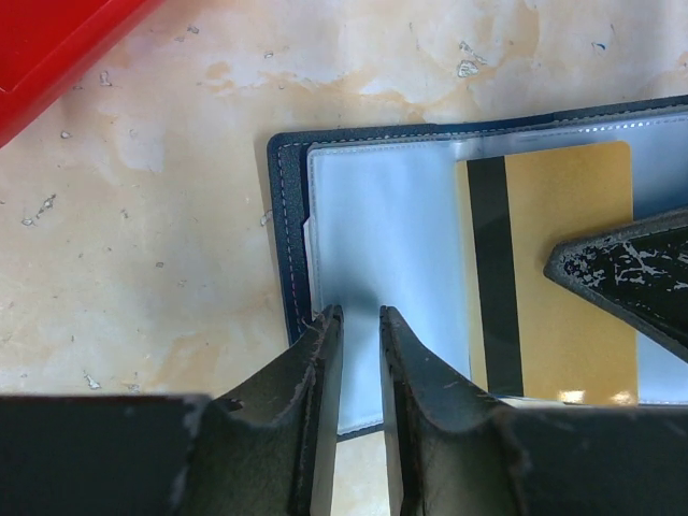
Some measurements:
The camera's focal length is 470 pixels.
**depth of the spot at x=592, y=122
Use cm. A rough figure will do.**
15 cm

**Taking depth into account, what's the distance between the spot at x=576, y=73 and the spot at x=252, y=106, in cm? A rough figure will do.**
12 cm

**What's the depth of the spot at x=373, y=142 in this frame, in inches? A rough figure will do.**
6 in

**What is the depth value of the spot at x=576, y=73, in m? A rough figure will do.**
0.17 m

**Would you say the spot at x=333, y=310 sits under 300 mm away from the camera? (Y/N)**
Y

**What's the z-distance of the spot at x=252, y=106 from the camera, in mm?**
142 mm

